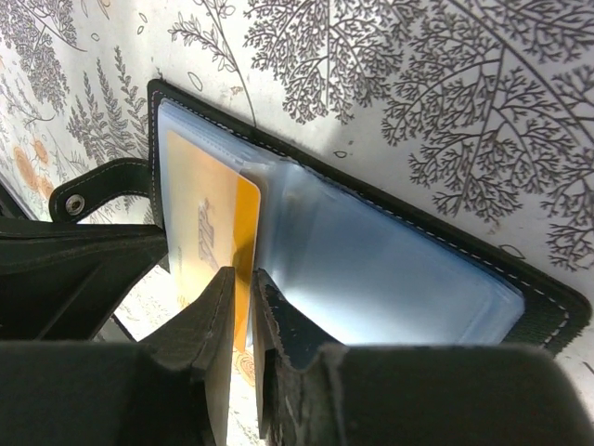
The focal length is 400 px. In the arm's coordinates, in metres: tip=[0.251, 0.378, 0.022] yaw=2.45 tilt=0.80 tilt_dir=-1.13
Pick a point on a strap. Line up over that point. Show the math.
Strap: at (119, 178)
Where the gripper would land: (244, 275)
Offset right in the picture ≈ -0.081 m
Offset up in the picture ≈ 0.013 m
Picture right, in the arm's axes = (cos(yaw), sin(yaw)) = (cos(2.45), sin(2.45)) = (-0.770, 0.638)
Picture up, in the arm's axes = (-sin(yaw), cos(yaw)) = (-0.638, -0.770)
Move = offset right × picture right + offset up × picture up = -0.081 × (-0.770, 0.638) + 0.013 × (-0.638, -0.770) = (0.054, -0.062) m
Target = tip + move = (0.251, 0.378) + (0.054, -0.062) = (0.305, 0.316) m
Distance to move = √(0.054² + (-0.062)²) = 0.082 m
Lined up before moving (within 0.02 m)? 0.082 ≥ 0.02, so no
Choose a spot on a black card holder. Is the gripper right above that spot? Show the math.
Black card holder: at (554, 320)
Where the gripper would land: (244, 275)
Offset right in the picture ≈ 0.088 m
Offset up in the picture ≈ 0.027 m (measured parallel to the ground, though from here the point appears below the landing spot)
Picture right, in the arm's axes = (cos(yaw), sin(yaw)) = (cos(2.45), sin(2.45)) = (-0.770, 0.638)
Picture up, in the arm's axes = (-sin(yaw), cos(yaw)) = (-0.638, -0.770)
Move = offset right × picture right + offset up × picture up = 0.088 × (-0.770, 0.638) + 0.027 × (-0.638, -0.770) = (-0.085, 0.035) m
Target = tip + move = (0.251, 0.378) + (-0.085, 0.035) = (0.166, 0.413) m
Distance to move = √((-0.085)² + 0.035²) = 0.092 m
Lined up (within 0.02 m)? 0.092 ≥ 0.02, so no
